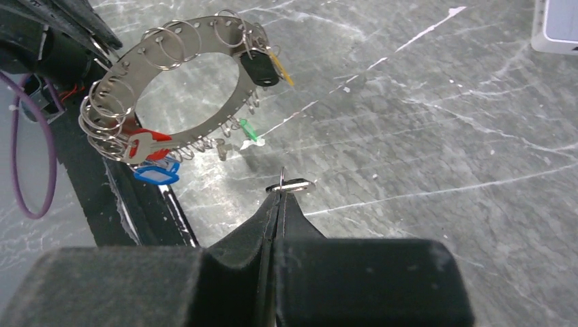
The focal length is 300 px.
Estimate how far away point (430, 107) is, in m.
0.345
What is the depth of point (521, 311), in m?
0.297
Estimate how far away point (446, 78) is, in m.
0.348
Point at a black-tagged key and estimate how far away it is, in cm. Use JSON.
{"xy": [260, 67], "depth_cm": 21.1}
